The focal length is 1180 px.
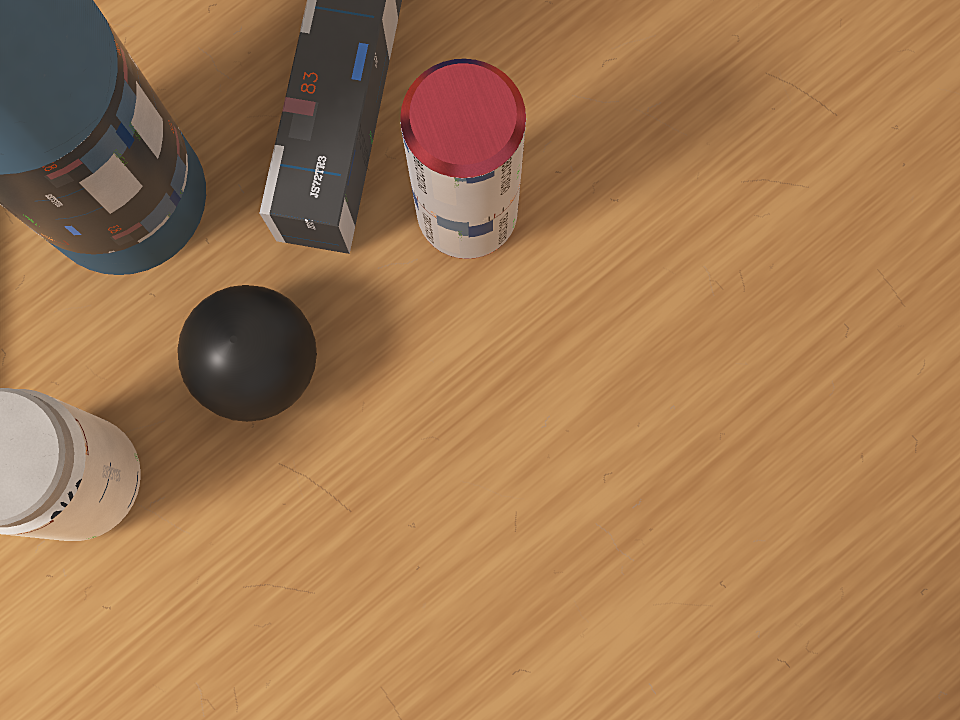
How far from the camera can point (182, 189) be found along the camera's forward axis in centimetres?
58.4

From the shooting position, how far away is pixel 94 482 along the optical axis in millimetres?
527

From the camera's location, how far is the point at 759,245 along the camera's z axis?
62.2cm

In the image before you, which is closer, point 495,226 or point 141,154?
point 141,154

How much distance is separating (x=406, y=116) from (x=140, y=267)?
19.5cm

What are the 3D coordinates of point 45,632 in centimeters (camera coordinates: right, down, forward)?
(-21.5, 13.5, 58.6)

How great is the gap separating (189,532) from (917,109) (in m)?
0.443

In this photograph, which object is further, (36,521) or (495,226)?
(495,226)

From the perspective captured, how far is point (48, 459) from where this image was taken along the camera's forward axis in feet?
1.614

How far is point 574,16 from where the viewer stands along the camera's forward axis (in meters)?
0.646

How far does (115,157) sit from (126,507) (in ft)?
0.593

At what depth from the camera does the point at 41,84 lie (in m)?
0.421

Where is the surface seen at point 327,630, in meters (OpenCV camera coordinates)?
(-0.076, 0.134, 0.586)

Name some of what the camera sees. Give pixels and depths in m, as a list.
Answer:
- can [464, 155]: 0.490 m

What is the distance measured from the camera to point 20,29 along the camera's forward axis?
0.393 metres

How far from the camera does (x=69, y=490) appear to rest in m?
0.507

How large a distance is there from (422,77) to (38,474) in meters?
0.231

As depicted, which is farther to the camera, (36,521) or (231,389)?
(231,389)
